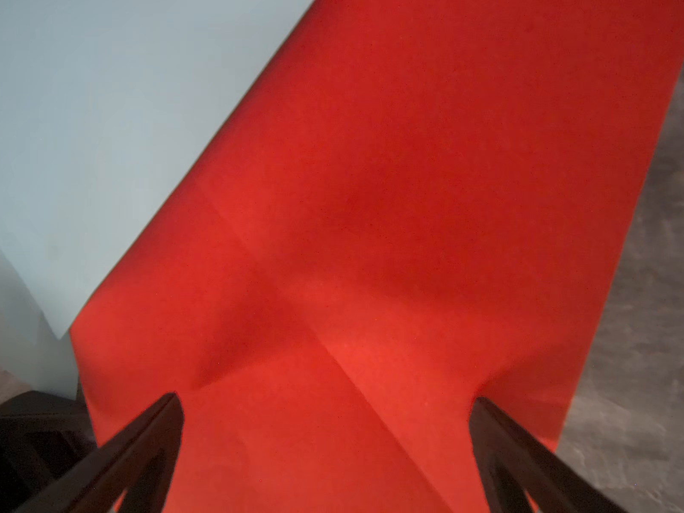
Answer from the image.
the surface at (211, 241) to the surface at (55, 112) dist (cm): 6
which nearer the surface at (423, 229) or the surface at (40, 286): surface at (423, 229)
the surface at (393, 252) depth (cm): 8
distance the surface at (393, 252) to the surface at (40, 286) (cm): 14
d(the surface at (4, 64), the surface at (423, 229)) (cm): 14
